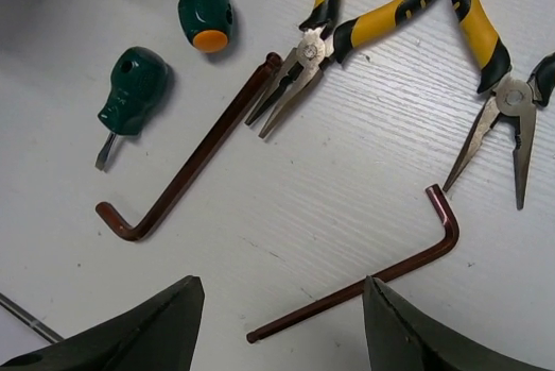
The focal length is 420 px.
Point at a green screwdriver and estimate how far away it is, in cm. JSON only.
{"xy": [140, 73], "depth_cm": 27.2}
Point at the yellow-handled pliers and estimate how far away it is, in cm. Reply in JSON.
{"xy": [515, 98], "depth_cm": 21.9}
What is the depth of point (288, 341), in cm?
28.8
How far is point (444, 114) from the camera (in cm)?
24.2
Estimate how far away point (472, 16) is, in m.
0.214
